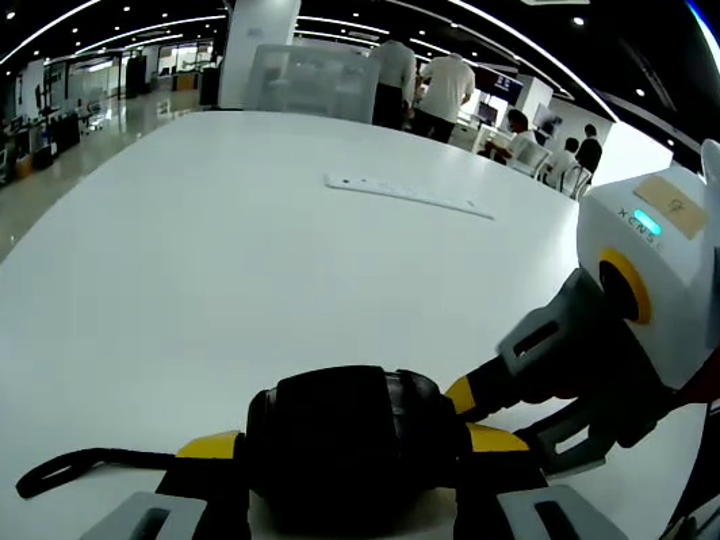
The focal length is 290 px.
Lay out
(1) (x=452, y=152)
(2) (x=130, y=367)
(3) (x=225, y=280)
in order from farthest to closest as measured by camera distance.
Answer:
(1) (x=452, y=152) → (3) (x=225, y=280) → (2) (x=130, y=367)

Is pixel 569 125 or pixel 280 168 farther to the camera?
pixel 569 125

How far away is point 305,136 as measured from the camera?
1.944 ft

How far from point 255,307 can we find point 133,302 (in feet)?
0.340

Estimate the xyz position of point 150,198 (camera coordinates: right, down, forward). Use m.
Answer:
(-0.262, -0.095, 0.285)

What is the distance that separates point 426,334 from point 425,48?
268.63 inches

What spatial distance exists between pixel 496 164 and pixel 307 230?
3.091 ft

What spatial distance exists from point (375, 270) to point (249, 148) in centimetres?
37.0

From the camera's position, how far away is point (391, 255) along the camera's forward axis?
0.296 m

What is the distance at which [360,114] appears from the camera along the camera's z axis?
949mm

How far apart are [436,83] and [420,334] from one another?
3.156m

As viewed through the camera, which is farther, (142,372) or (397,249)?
(397,249)

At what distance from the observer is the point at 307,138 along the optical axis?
0.578 m

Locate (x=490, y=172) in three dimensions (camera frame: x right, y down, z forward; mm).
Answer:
(397, -305, 785)

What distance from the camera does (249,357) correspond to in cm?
17.0

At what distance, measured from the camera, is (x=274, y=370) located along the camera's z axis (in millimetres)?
168

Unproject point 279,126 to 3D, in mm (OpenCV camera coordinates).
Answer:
(-197, -356, 629)

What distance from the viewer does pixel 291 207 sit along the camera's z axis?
1.065 ft

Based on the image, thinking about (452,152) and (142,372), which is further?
(452,152)

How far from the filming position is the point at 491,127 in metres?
2.983

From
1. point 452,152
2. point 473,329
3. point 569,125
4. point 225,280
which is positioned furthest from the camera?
point 569,125

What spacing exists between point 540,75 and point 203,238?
7.268 m

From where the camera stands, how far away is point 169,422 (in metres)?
0.121
